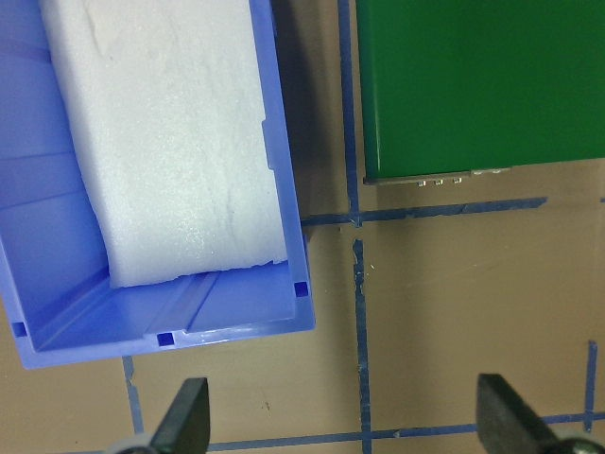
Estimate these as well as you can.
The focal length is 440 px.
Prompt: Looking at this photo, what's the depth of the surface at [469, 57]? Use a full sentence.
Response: In this image, the depth of the surface at [469, 57] is roughly 32.2 cm.

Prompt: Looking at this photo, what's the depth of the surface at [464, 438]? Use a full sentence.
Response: In this image, the depth of the surface at [464, 438] is roughly 47.1 cm.

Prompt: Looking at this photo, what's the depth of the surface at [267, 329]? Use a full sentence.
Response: In this image, the depth of the surface at [267, 329] is roughly 29.2 cm.

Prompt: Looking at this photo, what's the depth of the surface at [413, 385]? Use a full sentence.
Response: In this image, the depth of the surface at [413, 385] is roughly 45.6 cm.

